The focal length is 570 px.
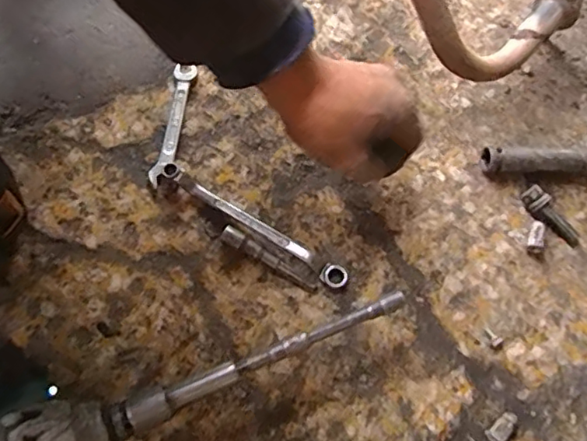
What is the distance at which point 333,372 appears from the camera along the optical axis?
1.402 ft

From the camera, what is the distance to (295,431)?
1.353ft

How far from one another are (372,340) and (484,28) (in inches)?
12.23

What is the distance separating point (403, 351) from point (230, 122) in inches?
9.05

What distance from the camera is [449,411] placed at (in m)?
0.428

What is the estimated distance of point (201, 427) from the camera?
15.97 inches

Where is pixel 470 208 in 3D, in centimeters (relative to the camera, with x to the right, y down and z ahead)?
(14.5, -1.1, 48.2)

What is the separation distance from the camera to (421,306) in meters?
0.451

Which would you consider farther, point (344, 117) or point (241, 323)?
point (241, 323)

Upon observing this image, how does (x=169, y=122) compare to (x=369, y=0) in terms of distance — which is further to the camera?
(x=369, y=0)

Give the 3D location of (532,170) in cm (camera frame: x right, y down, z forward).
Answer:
(19.7, -4.2, 48.9)

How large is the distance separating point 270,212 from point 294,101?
0.399ft

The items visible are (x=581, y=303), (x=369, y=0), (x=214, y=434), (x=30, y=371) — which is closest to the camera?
(x=30, y=371)

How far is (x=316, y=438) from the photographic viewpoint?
1.353 ft

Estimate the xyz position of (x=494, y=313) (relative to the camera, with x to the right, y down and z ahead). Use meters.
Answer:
(0.153, 0.071, 0.455)

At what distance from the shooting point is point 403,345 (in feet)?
1.444

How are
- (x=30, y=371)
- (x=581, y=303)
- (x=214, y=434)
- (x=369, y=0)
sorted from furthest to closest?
(x=369, y=0) > (x=581, y=303) > (x=214, y=434) > (x=30, y=371)

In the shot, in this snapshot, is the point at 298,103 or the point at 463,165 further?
the point at 463,165

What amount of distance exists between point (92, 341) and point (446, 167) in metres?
0.315

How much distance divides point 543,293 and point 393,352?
0.130 metres

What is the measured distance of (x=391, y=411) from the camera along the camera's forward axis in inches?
16.66

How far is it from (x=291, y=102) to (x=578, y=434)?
31.4cm

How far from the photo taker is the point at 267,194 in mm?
466
